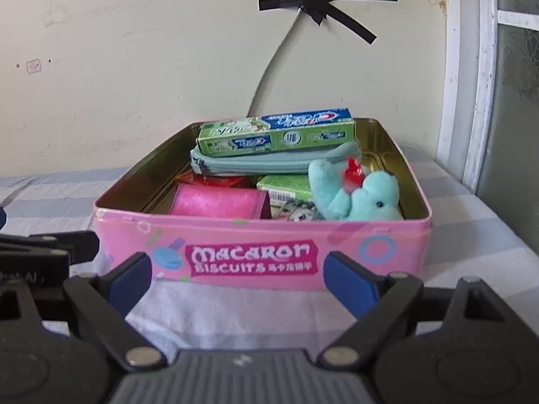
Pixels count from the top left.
The real-world width of the green toothpaste box @ (317, 129) is close to 46 mm.
The longest side of the green toothpaste box @ (317, 129) is approximately 194 mm.
Of the two, the teal plush toy and the green toothpaste box @ (317, 129), the one nearest the camera is the teal plush toy.
